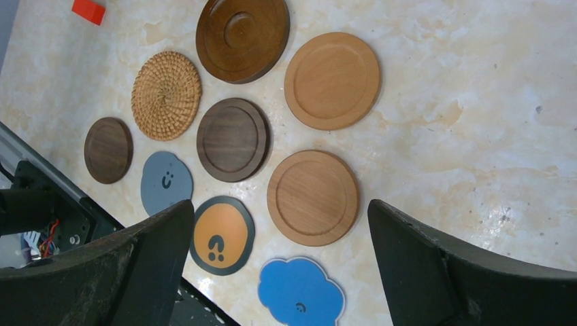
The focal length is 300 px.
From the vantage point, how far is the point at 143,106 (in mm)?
364

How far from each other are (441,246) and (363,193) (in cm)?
17.7

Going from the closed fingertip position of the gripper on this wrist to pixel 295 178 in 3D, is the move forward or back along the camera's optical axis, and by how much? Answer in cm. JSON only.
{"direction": "forward", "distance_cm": 13.4}

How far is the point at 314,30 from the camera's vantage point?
0.283 metres

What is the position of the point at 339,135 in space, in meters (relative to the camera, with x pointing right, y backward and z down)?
(0.047, -0.271, -0.027)

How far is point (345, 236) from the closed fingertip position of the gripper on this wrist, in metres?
0.139

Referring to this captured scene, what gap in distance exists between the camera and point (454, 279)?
0.244ft

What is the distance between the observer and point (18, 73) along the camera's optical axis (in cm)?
49.0

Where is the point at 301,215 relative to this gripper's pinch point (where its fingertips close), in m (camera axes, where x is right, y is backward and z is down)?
(0.016, -0.131, 0.028)

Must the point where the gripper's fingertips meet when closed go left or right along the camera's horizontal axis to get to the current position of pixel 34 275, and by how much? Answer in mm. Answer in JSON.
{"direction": "left", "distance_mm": 46}

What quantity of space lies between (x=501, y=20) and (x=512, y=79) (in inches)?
1.82

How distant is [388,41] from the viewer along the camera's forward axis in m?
0.256

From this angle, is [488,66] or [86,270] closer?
[86,270]

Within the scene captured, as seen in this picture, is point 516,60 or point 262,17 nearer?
point 516,60

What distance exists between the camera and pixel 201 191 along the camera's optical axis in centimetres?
33.3

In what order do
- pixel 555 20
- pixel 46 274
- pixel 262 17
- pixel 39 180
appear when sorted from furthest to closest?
pixel 39 180 > pixel 262 17 > pixel 555 20 > pixel 46 274

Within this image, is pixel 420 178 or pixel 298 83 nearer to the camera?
pixel 420 178

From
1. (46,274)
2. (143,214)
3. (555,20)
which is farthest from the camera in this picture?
(143,214)

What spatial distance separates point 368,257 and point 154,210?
25.6 cm

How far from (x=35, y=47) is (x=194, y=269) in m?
0.455

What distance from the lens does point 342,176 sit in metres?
0.264

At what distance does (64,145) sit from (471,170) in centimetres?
52.4

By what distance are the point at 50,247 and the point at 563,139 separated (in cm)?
60.6

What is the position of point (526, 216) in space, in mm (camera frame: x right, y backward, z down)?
(176, -215, 38)

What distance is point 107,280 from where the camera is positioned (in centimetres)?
7.5

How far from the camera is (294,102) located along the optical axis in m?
0.283

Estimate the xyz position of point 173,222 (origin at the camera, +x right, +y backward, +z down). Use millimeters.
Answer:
(-47, -120, 24)
